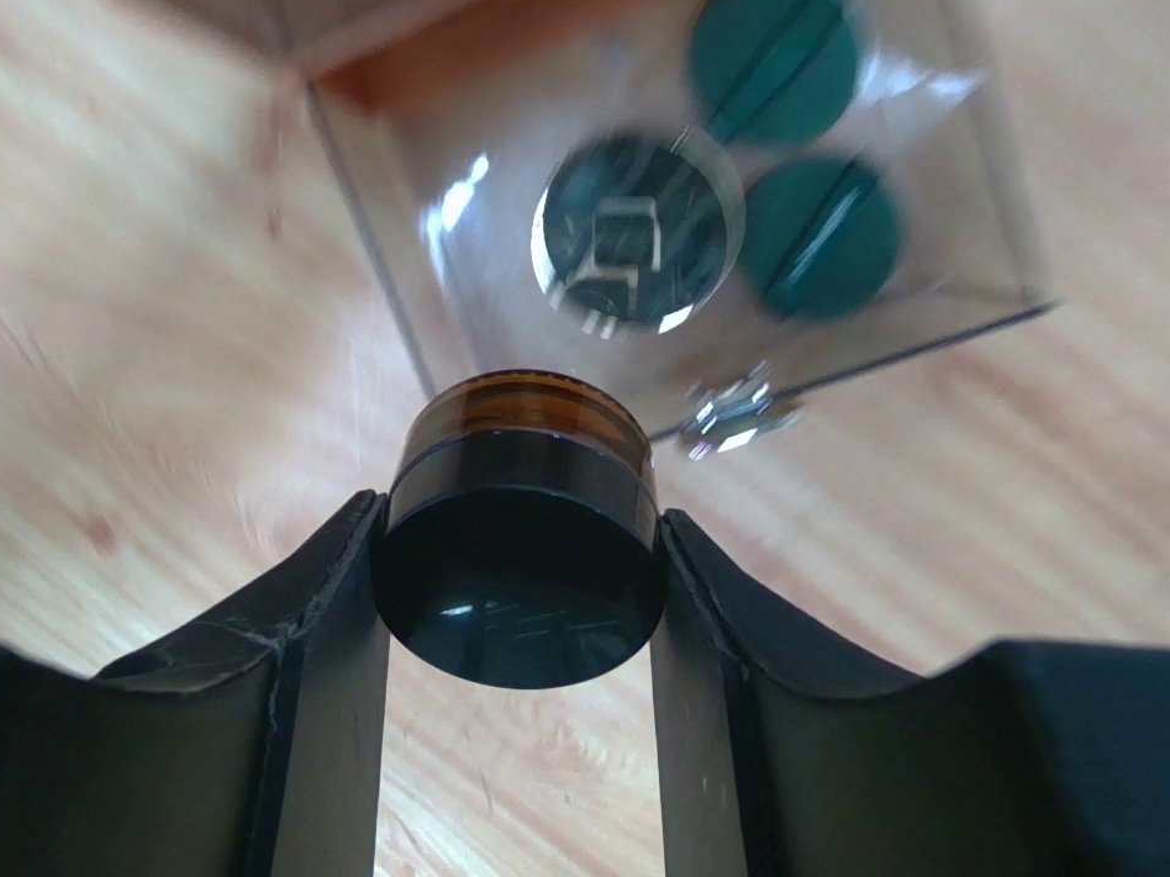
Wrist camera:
Q: Would you mind estimating how wide the black round pot is in inches?
A: 1.7
Q: will need to grip the round jar, how wide is it
Use inches.
A: 2.3
Q: At what distance from the camera does the round jar appear in inches?
A: 8.3
